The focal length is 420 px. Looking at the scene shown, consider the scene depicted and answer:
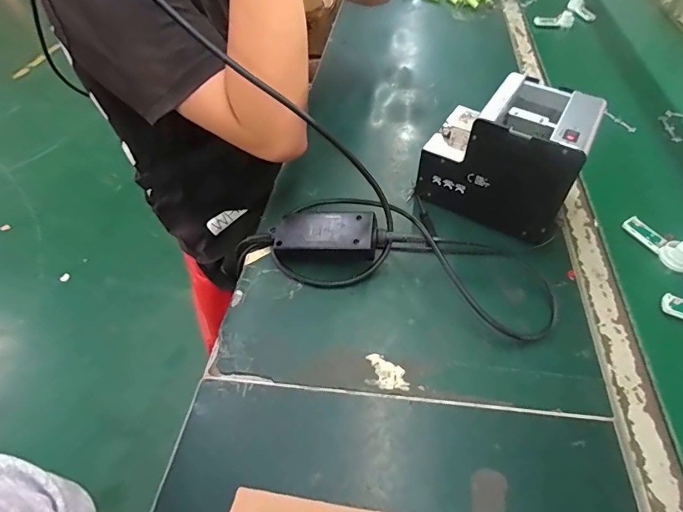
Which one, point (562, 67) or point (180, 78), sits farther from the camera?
point (562, 67)

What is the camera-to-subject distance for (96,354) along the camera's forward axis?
1292 millimetres

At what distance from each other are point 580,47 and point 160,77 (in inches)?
35.26

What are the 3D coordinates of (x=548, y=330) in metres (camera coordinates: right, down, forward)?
(0.227, 0.082, 0.440)

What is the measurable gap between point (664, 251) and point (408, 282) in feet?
1.113

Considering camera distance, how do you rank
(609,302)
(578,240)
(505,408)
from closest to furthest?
(505,408), (609,302), (578,240)

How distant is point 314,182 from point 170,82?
0.217 m

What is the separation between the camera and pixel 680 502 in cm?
33.4

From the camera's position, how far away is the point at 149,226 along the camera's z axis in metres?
1.530

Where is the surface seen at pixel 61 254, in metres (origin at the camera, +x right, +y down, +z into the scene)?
(-0.902, -0.007, 1.435)

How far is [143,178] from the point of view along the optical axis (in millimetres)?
763

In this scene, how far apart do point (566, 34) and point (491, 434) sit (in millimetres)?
969

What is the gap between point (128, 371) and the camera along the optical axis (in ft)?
4.158

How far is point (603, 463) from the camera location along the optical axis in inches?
13.99

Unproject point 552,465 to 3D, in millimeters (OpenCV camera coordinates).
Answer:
(188, 186, 356)

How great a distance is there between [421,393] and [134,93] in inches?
18.44

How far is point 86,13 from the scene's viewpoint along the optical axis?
1.558ft

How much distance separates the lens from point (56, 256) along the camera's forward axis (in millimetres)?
1425

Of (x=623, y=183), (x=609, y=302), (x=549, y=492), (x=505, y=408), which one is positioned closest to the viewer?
(x=549, y=492)

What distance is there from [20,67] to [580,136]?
268.6 centimetres

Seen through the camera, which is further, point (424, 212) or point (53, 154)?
point (53, 154)

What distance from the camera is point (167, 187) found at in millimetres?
763

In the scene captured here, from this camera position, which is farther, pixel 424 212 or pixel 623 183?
pixel 623 183
